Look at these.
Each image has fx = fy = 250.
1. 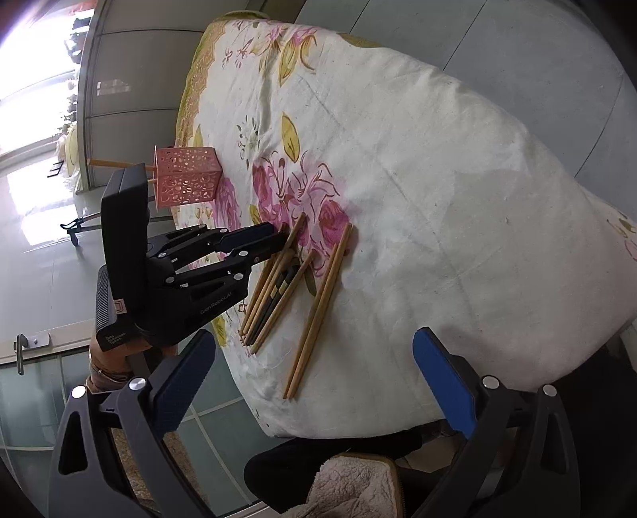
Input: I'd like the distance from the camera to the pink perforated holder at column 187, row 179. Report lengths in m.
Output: 0.314 m
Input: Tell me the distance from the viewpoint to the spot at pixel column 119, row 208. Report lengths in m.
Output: 0.094 m
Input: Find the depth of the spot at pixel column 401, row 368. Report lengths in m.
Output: 0.146 m
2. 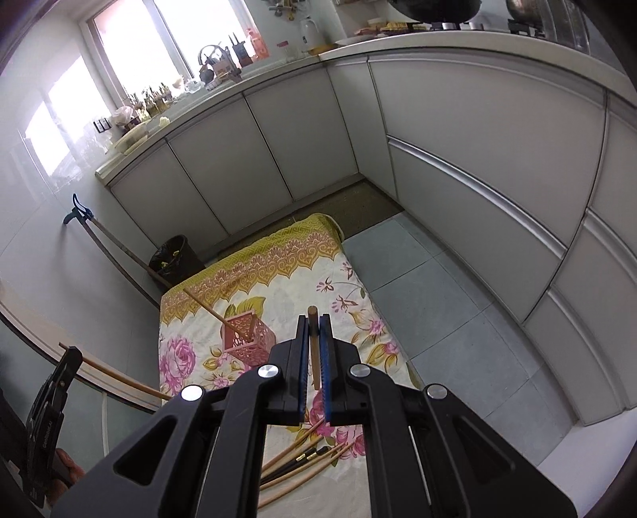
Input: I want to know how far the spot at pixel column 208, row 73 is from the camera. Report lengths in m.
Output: 1.126 m
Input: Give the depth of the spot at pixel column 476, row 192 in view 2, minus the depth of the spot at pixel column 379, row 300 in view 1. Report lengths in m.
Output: 0.369 m
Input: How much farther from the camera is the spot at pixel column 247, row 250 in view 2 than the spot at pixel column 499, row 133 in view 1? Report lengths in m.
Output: 0.680 m
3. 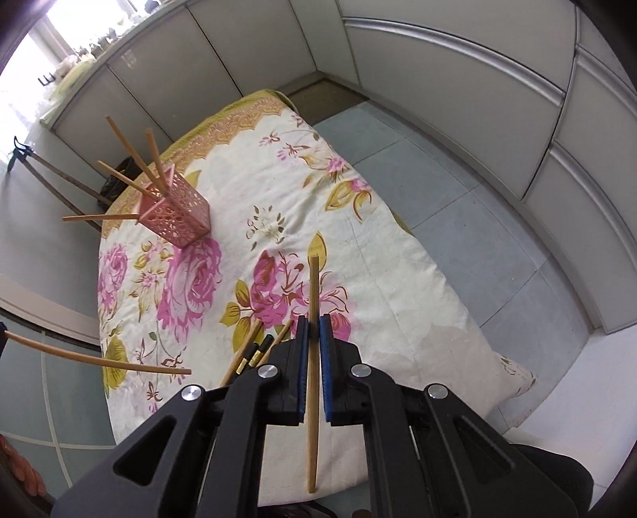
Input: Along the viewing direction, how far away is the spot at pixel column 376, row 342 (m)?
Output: 0.222 m
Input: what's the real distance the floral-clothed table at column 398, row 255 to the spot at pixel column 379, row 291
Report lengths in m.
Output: 0.045 m
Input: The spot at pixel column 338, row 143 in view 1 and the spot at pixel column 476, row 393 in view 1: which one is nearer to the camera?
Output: the spot at pixel column 476, row 393 in view 1
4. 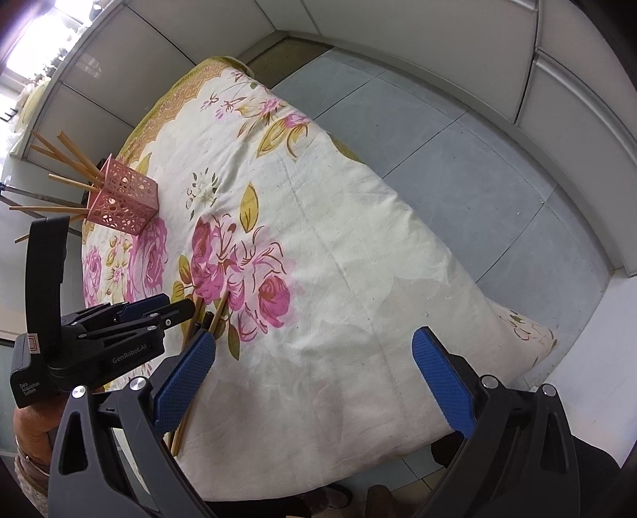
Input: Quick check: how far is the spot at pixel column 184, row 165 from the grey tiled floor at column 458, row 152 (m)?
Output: 0.562 m
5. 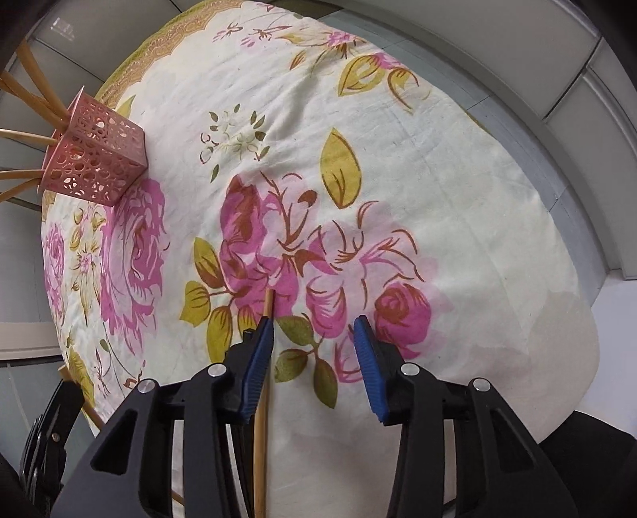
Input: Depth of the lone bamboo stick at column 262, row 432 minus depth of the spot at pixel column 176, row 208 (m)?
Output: -0.034 m
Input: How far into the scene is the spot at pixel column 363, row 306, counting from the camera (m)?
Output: 0.127 m
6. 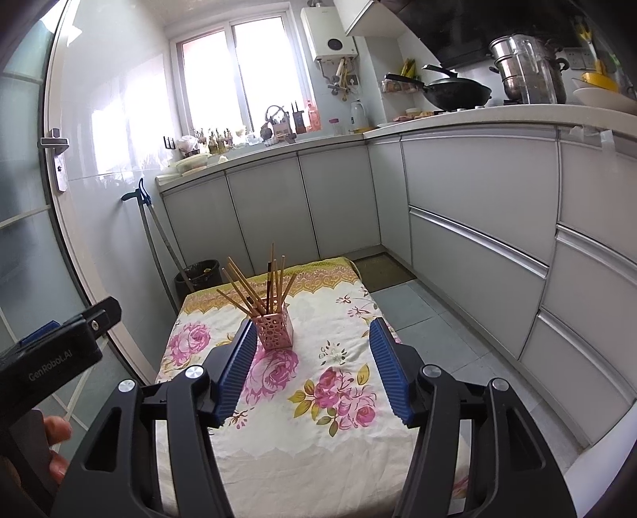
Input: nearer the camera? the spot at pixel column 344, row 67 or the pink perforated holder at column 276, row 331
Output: the pink perforated holder at column 276, row 331
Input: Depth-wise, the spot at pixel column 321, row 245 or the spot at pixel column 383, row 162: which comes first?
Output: the spot at pixel column 383, row 162
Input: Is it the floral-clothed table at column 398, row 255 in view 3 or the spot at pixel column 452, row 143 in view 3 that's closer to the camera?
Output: the floral-clothed table at column 398, row 255 in view 3
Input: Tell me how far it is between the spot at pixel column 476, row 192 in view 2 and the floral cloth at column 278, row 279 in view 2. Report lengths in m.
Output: 0.582 m
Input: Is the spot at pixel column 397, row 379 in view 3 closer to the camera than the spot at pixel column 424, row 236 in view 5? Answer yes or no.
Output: no
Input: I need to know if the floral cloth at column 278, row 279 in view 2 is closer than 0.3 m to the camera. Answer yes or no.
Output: no
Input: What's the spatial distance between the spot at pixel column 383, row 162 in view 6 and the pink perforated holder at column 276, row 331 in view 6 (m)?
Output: 1.029 m
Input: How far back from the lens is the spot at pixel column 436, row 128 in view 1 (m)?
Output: 0.098 m
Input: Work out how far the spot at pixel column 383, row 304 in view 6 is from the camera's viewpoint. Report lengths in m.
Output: 1.123 m
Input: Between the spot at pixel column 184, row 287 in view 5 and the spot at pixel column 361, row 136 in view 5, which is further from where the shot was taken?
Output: the spot at pixel column 184, row 287 in view 5
